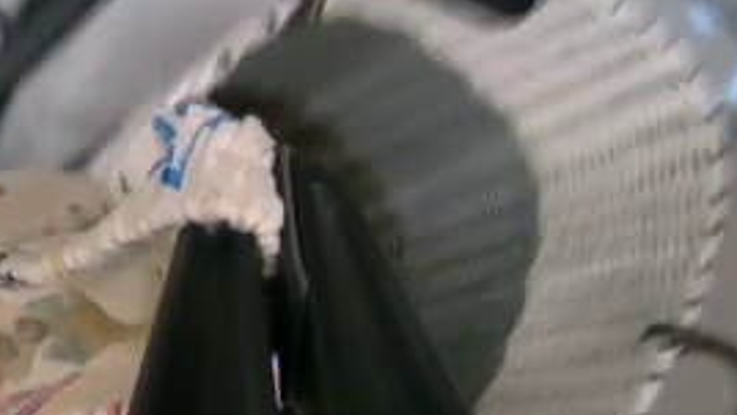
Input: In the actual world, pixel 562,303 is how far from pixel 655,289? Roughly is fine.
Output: 74 mm or so.
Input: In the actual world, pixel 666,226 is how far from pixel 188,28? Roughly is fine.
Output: 513 mm or so.
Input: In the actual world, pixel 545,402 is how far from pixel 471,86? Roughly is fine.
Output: 266 mm or so.
